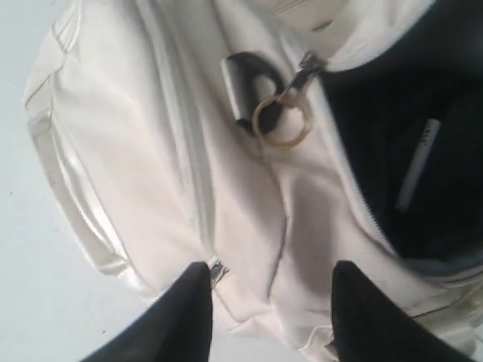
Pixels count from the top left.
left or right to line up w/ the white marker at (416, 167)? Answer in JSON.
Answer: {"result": "right"}
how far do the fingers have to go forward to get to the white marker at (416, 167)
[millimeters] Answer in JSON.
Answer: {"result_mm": 264}
